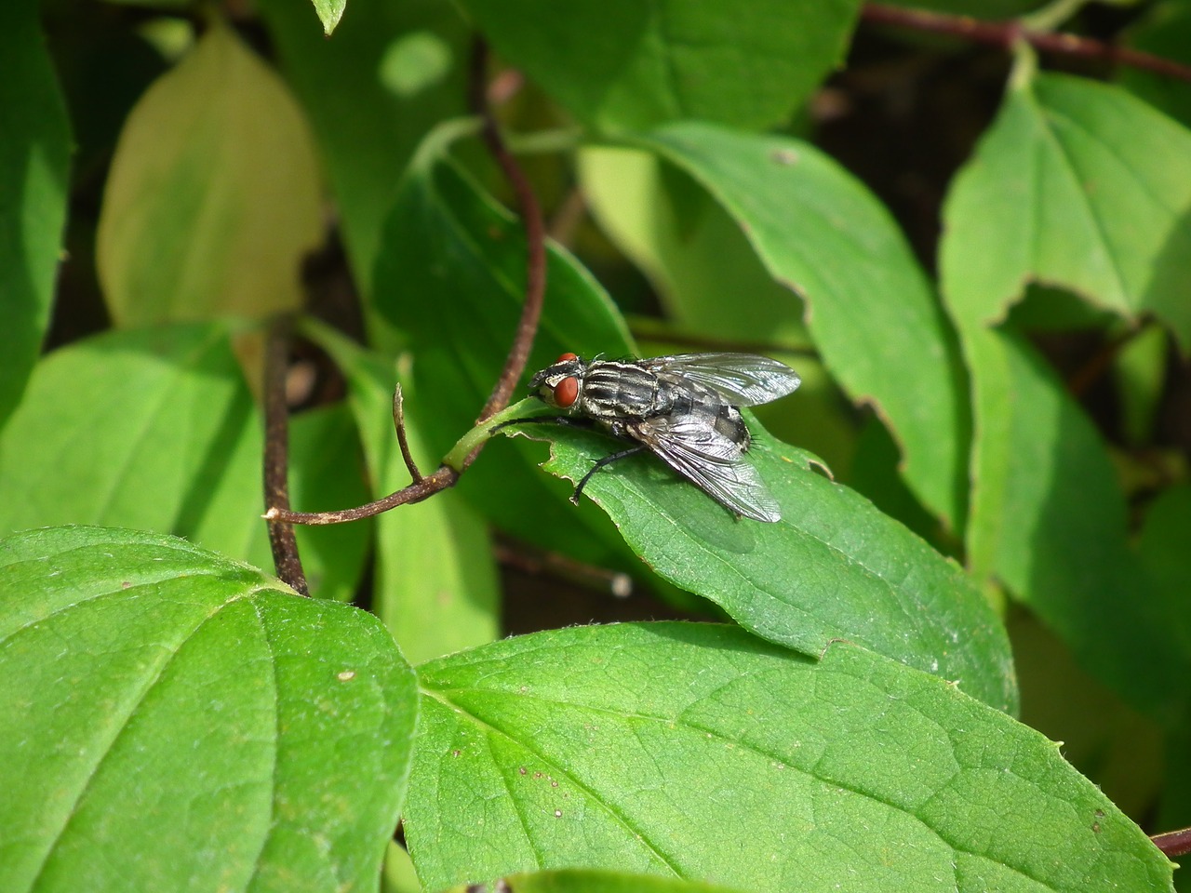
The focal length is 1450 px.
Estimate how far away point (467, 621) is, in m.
0.093
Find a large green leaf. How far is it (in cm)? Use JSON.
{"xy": [803, 565], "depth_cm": 7.2}
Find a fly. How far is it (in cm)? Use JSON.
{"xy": [675, 416], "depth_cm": 8.5}
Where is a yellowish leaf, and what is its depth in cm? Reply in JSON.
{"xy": [209, 194], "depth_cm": 10.3}
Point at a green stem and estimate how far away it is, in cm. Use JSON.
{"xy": [486, 430], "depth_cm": 7.1}
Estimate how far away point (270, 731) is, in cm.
6.1
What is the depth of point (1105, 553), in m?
0.094
